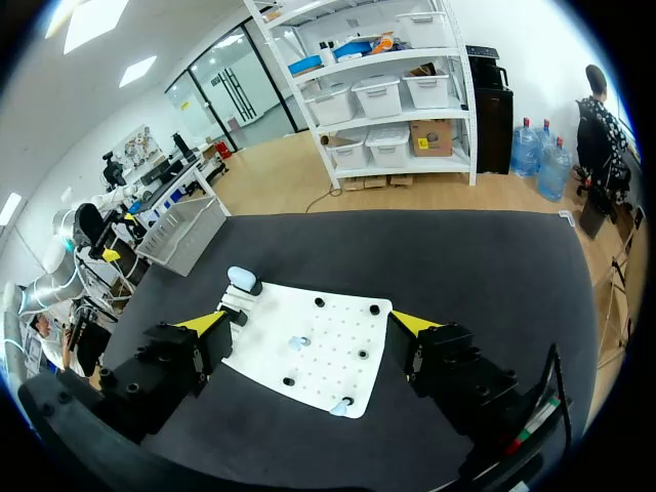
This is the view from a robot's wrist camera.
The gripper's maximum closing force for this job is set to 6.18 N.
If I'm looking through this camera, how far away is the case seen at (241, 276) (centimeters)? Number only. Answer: 32.6
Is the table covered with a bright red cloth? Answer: No, the table surface is dark grey.
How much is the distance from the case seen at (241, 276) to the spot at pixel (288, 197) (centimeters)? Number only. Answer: 181.3
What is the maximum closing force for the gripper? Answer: 6.18 N
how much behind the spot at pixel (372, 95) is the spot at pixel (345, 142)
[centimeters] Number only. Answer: 48.2
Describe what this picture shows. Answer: Two black grippers with yellow parts are at a dark table holding a white board with small holes and pegs, in a bright room with white shelves, storage bins and large water bottles.
